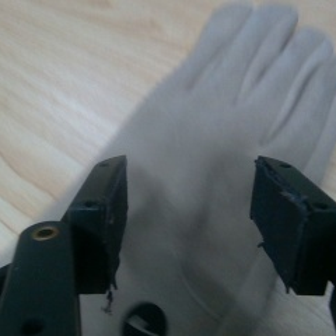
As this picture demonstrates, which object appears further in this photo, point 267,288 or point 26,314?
point 267,288

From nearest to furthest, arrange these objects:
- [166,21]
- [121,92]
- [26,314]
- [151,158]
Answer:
[26,314]
[151,158]
[121,92]
[166,21]

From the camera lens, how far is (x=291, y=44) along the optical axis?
155mm

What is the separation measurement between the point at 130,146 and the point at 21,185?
0.177 ft

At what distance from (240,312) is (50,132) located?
0.365ft

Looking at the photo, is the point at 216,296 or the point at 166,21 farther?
the point at 166,21

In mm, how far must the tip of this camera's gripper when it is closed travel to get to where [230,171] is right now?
18

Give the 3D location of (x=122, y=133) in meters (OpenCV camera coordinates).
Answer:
(-0.020, -0.015, 0.130)

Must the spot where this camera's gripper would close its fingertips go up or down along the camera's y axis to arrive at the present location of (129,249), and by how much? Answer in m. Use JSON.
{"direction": "down", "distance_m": 0.019}

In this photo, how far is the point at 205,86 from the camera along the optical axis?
0.132 m

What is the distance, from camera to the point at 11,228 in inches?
4.81

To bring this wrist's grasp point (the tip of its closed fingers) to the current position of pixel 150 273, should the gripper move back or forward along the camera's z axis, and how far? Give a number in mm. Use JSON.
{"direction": "back", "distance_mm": 21}

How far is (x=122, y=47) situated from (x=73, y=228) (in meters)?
0.130

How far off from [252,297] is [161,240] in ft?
0.123

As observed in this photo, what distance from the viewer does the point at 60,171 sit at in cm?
13.4

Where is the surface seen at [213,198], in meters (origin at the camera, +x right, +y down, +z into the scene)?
(0.015, 0.010, 0.102)

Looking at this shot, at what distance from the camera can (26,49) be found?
16.8 cm

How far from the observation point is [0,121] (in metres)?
0.146

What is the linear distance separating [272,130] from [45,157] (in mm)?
98

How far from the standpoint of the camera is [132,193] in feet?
0.339

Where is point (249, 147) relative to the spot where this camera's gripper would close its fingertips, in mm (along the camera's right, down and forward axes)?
(24, -14, 1)

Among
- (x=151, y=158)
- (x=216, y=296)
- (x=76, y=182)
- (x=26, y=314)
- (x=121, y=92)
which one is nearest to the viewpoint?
(x=26, y=314)

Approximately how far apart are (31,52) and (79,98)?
0.045 m

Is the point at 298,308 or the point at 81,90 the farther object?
the point at 81,90

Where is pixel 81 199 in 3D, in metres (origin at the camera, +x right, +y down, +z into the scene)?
(-0.020, 0.007, 0.072)

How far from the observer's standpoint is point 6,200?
0.128 metres

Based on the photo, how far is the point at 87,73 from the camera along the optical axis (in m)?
0.160
